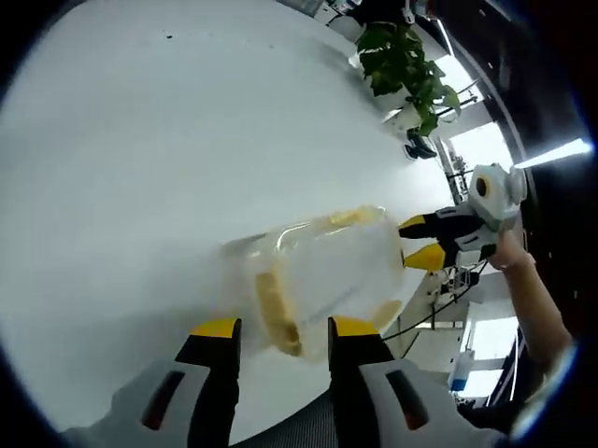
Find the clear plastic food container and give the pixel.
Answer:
(327, 266)

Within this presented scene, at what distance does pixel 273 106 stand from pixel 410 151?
54.5cm

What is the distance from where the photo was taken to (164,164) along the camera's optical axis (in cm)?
15.1

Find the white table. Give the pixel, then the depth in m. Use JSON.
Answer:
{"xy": [140, 159], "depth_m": 0.136}

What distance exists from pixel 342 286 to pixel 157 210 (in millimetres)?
226

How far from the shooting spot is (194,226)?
6.32 inches

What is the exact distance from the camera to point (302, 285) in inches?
8.10

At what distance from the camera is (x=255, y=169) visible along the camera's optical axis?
209mm

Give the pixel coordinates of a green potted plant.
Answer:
[406,61]

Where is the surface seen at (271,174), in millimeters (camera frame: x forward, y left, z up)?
(220, 25, 59)

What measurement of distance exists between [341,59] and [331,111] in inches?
15.28

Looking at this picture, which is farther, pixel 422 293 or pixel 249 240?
pixel 422 293

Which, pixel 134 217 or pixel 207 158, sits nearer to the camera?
pixel 134 217

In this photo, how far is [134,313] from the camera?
0.111 metres

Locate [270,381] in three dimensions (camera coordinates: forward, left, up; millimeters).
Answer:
(165, 25, -169)

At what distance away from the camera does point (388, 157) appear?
43.6cm

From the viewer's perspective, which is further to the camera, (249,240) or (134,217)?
(249,240)

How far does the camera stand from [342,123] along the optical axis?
341 millimetres

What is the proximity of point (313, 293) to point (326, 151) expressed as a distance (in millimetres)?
207

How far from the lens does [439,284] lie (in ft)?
9.473
